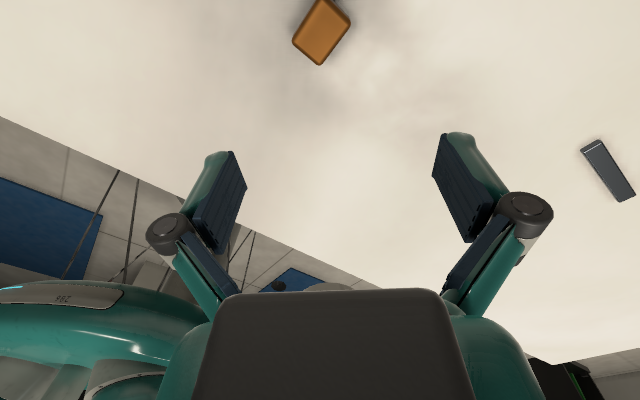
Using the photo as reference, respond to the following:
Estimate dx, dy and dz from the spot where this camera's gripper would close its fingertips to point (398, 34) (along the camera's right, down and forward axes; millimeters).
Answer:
(55, -114, 82)

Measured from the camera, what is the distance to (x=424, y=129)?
275 mm

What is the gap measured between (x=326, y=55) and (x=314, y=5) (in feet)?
0.11

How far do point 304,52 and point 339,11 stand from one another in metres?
0.04

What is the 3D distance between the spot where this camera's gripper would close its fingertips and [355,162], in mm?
174

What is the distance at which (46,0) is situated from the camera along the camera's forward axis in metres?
0.20

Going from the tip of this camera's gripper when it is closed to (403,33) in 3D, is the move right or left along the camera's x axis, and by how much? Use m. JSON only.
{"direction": "right", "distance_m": 0.059}

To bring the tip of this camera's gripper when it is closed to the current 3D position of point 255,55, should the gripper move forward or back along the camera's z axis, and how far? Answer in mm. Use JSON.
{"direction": "forward", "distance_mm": 94}

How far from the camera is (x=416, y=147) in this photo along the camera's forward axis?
29.0 centimetres

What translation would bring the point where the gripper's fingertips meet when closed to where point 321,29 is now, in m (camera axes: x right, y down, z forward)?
(-0.006, -0.107, 0.064)

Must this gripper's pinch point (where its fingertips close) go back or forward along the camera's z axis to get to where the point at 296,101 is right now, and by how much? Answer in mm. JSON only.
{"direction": "forward", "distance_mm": 121}

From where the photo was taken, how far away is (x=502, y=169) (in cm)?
30.9

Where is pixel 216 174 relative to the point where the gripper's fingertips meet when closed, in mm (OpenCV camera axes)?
(-52, 8, -18)

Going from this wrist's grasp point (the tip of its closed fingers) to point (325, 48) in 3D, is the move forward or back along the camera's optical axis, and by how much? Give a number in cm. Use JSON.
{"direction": "forward", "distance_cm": 7.3}

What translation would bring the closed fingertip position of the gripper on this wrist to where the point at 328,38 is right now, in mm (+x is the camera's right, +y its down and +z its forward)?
(-1, -102, 68)

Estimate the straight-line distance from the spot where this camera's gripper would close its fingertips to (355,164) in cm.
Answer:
17.6

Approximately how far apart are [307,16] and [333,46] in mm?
27

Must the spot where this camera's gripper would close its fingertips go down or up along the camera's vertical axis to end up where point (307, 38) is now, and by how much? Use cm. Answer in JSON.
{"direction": "up", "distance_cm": 10.2}

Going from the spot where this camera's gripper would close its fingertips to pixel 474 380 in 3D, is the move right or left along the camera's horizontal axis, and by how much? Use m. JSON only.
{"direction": "right", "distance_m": 0.018}

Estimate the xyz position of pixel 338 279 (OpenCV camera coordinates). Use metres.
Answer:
(0.134, 0.576, 1.961)
